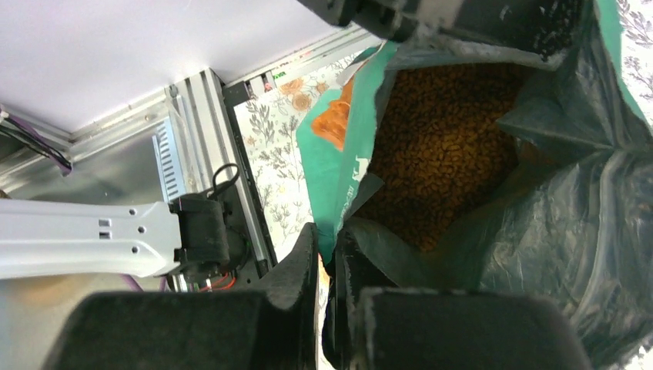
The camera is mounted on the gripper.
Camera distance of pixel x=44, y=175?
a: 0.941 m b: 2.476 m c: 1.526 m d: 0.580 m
d
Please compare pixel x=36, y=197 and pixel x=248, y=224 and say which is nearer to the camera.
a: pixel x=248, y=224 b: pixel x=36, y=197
a
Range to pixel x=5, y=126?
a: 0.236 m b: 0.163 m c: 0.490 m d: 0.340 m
c
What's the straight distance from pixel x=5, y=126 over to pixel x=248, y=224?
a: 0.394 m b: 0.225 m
a
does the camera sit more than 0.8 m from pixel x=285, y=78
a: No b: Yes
a
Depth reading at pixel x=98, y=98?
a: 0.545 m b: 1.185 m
a
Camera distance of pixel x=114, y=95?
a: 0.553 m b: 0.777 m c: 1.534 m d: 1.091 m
a
